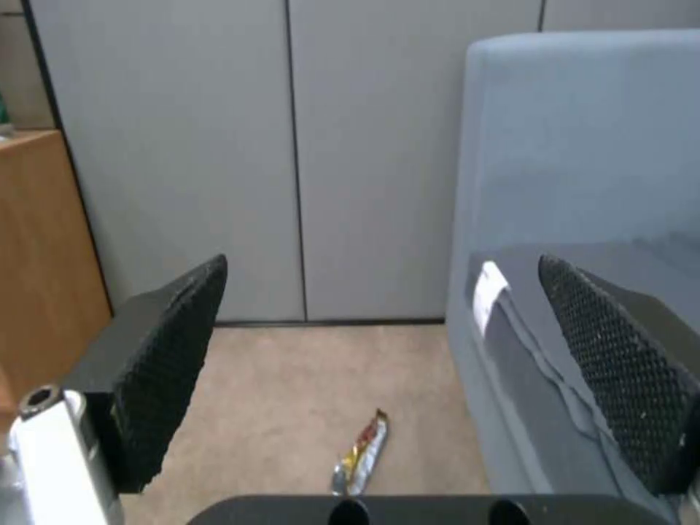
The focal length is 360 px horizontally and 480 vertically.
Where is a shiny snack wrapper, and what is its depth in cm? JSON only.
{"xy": [354, 471], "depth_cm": 65.7}
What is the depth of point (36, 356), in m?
0.80
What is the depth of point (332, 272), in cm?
99.9
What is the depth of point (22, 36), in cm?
76.7
